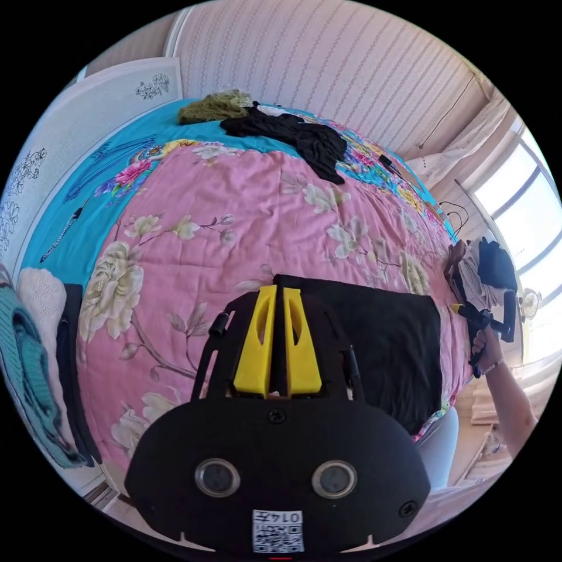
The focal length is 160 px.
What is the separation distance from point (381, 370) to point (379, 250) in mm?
287

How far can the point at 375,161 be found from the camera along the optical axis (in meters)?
0.711

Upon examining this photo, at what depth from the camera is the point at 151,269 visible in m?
0.214

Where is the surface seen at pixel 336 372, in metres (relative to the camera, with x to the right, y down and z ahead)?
(0.024, 0.038, 0.064)

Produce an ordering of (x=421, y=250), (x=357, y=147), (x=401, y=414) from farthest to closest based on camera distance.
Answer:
1. (x=357, y=147)
2. (x=421, y=250)
3. (x=401, y=414)

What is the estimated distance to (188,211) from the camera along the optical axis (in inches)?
10.52

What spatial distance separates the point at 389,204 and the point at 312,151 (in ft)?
1.106

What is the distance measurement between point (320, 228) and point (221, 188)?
23.1 centimetres

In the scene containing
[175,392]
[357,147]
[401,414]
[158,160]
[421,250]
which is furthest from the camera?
[357,147]

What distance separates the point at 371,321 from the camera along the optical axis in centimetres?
28.2

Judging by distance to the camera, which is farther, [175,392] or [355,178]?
[355,178]

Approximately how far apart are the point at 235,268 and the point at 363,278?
0.261 m

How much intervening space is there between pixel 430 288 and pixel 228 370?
598mm

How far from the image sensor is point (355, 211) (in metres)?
0.402

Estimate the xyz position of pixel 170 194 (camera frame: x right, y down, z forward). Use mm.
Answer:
(-241, -198, 274)

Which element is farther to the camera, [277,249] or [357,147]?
[357,147]

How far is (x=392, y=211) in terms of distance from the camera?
1.548ft

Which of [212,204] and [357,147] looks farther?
[357,147]

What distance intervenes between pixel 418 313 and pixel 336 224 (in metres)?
0.307

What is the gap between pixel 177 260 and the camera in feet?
0.763

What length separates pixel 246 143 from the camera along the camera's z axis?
0.421m

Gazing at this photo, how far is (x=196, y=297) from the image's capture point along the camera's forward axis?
8.69 inches

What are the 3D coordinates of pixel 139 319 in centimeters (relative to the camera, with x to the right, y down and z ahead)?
(-20.5, 4.7, 17.9)
